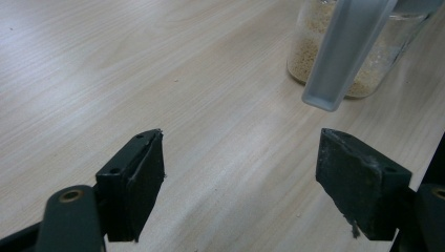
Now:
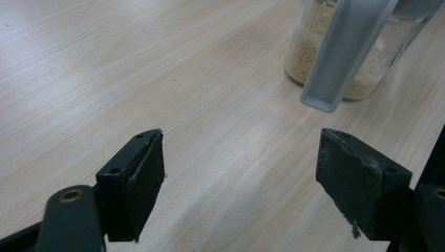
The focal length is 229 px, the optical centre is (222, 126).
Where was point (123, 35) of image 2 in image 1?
[125, 36]
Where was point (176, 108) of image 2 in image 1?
[178, 109]
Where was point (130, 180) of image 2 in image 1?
on the gripper
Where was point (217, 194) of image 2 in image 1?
[220, 194]
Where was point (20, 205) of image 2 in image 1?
[26, 206]
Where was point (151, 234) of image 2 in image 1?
[155, 234]
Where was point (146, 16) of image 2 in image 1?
[148, 17]
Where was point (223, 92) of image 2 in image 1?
[224, 92]
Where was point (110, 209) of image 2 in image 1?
on the gripper
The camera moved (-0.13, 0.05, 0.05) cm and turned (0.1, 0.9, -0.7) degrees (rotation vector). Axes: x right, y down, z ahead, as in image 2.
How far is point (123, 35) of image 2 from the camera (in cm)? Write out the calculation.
In image 1: (125, 36)
Lens distortion: small
With the camera's turn undone = (125, 36) rotated by (-0.1, -0.9, 0.7) degrees = (122, 35)
Disparity in x = 122 - 123 = -1 px, too small to triangulate
Estimated depth ≈ 23.1 cm
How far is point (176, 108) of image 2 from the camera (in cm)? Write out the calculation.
In image 1: (178, 109)
Lens distortion: small
With the camera's turn undone = (178, 109) rotated by (-0.1, -0.9, 0.7) degrees = (174, 109)
Disparity in x = 174 - 176 = -2 px, too small to triangulate
Estimated depth ≈ 17.5 cm
